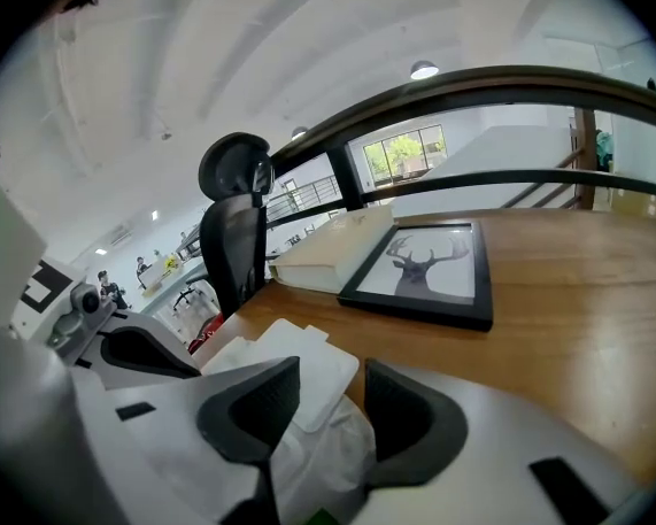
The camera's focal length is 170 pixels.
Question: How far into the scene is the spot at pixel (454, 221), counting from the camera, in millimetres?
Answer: about 259 millimetres

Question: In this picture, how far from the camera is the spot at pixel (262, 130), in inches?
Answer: about 165.5 inches

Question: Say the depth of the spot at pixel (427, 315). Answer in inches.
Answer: about 5.2 inches

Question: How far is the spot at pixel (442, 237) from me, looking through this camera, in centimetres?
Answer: about 22.6 centimetres

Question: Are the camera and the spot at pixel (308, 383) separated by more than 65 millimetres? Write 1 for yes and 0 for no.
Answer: 1

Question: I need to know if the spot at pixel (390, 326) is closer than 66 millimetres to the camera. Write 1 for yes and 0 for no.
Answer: 0

